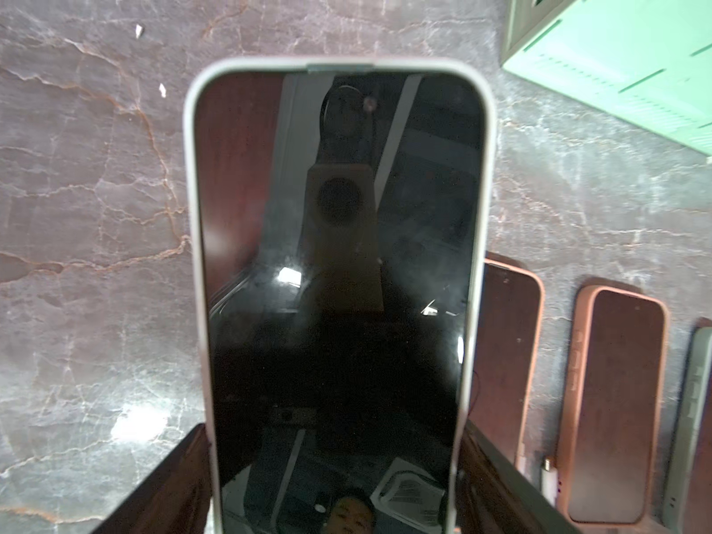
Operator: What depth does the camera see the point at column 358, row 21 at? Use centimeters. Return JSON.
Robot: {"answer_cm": 17.8}
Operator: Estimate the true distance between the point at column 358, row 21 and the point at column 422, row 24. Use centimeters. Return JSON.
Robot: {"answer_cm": 4.3}
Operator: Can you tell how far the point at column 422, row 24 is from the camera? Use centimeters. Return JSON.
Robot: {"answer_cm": 19.2}
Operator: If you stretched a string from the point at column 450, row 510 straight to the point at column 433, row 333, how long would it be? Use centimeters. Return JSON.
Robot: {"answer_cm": 4.9}
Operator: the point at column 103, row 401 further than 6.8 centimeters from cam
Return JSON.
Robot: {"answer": true}
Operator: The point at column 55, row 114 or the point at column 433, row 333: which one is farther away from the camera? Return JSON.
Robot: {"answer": "point at column 55, row 114"}
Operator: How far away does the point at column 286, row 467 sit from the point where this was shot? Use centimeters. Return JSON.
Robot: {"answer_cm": 8.4}
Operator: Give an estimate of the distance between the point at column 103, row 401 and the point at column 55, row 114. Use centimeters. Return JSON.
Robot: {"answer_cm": 12.9}
